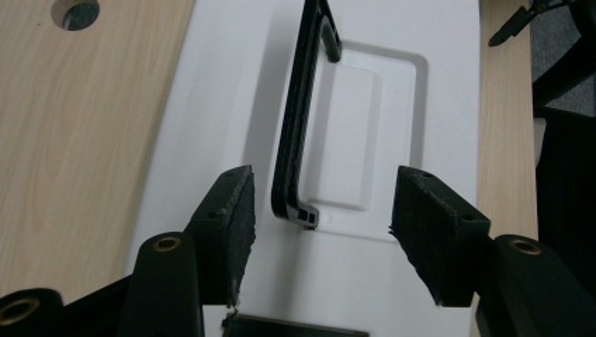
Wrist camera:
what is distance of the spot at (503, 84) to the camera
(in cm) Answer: 34.4 centimetres
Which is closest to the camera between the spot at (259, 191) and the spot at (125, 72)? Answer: the spot at (259, 191)
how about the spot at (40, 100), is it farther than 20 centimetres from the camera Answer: yes
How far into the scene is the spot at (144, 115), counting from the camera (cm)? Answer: 31.2 centimetres
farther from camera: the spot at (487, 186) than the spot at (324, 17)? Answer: yes
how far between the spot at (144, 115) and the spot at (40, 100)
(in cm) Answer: 10.7 centimetres
